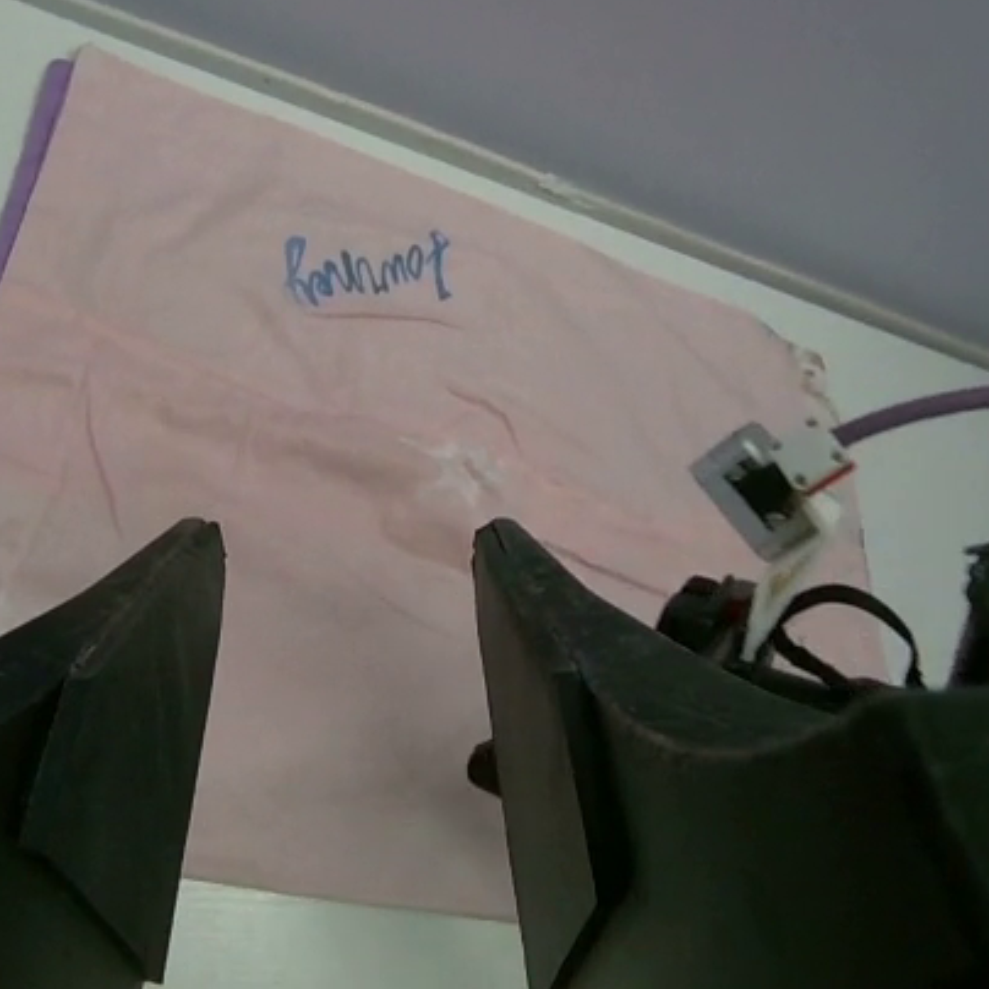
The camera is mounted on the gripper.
### gripper pushed 40 centimetres where it points... still short of the cloth seen at [250, 326]?
No

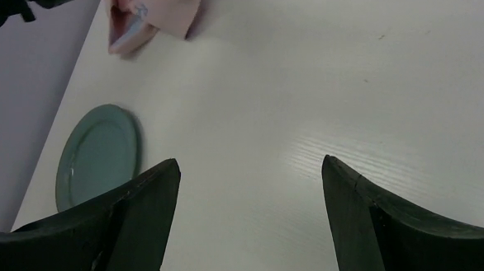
### gripper pushed 30 centimetres where it points... still short of the cloth seen at [169, 11]?
Yes

